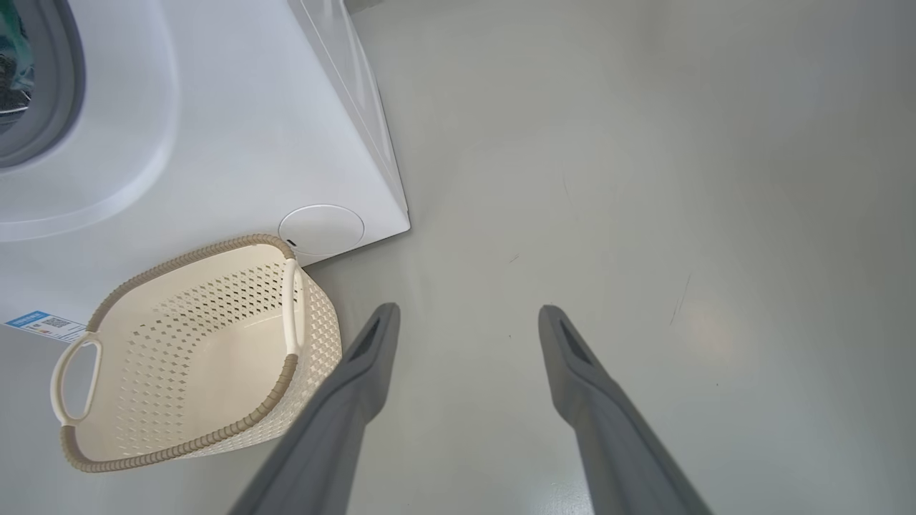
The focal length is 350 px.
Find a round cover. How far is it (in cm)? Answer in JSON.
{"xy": [320, 230], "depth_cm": 45.6}
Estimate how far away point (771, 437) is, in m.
0.32
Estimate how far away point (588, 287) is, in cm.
42.4
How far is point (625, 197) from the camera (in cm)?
47.2
